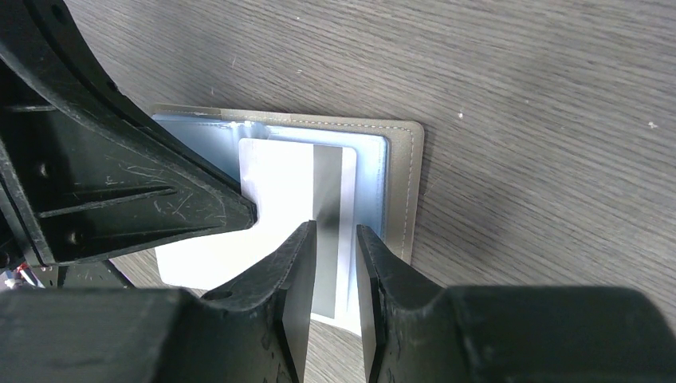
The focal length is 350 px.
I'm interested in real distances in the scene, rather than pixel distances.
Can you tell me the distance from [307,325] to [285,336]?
56 mm

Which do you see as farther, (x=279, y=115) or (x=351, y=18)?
(x=279, y=115)

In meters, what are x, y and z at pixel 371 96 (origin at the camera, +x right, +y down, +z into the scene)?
(0.013, -0.041, 0.147)

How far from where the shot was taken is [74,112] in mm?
119

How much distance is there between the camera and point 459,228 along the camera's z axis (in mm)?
137

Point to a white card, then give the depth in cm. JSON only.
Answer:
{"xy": [278, 183], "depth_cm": 16.4}

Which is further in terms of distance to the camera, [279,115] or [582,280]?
[279,115]

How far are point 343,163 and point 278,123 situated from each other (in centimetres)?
4.2

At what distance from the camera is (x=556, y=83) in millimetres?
114

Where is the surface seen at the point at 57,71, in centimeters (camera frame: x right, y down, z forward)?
(-9.8, -4.2, 11.9)

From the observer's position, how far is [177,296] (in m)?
0.04

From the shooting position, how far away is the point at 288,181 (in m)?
0.16

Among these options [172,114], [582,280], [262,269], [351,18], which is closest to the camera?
[262,269]

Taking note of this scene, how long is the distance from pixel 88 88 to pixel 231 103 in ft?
0.22

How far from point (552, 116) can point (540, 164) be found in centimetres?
1.6

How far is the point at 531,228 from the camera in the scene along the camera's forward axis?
0.408 ft

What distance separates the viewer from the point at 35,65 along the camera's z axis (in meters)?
0.11

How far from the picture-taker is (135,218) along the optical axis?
5.83 inches
